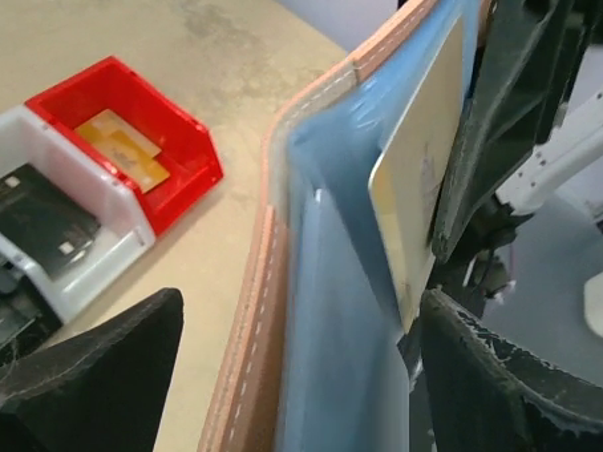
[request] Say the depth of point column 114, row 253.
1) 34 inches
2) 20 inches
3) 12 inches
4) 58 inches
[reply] 2
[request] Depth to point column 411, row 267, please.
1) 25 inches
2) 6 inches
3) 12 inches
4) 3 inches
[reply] 2
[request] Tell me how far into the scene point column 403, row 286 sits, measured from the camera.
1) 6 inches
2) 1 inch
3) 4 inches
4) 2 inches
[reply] 1
